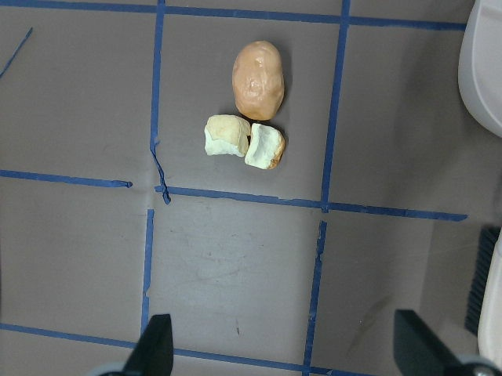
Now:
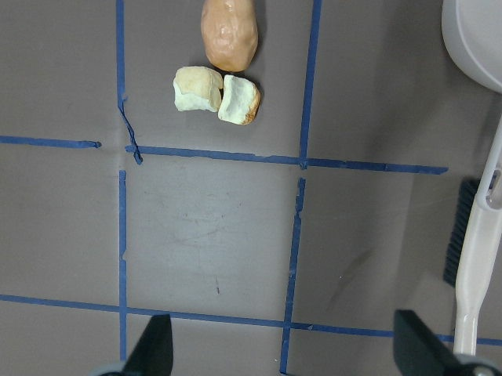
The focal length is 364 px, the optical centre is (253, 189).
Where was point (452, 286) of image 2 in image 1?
[475, 334]
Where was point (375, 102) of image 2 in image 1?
[395, 150]
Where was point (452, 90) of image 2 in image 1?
[469, 141]
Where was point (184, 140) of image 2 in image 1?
[211, 182]
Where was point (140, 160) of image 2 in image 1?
[168, 200]
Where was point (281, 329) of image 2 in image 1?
[300, 373]
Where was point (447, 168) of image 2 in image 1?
[466, 216]
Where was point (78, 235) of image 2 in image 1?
[104, 270]
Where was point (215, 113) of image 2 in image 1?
[242, 158]
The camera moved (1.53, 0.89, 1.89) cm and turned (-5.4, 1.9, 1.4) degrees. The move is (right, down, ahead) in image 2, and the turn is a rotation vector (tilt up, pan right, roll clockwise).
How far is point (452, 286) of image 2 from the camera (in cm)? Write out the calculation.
In image 1: (475, 334)
Lens distortion: small
Corrected for the turn = (475, 334) rotated by (5.4, -1.9, -1.4) degrees = (455, 288)
Parallax in x = 455 - 452 = 3 px, too small to triangulate
Depth by eye ≈ 49.7 cm
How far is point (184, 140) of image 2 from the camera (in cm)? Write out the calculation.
In image 1: (211, 182)
Lens distortion: small
Corrected for the turn = (211, 182) rotated by (5.4, -1.9, -1.4) degrees = (198, 149)
Parallax in x = 198 - 184 = 14 px
Pixels from centre = 198 - 253 = -55 px
Depth = (focal length * move right - pixels from centre * move ahead) / parallax = (364 * 1.53 - (-55) * 1.89) / 14 = (556.92 - (-103.95)) / 14 = 660.87 / 14 = 47.2 cm
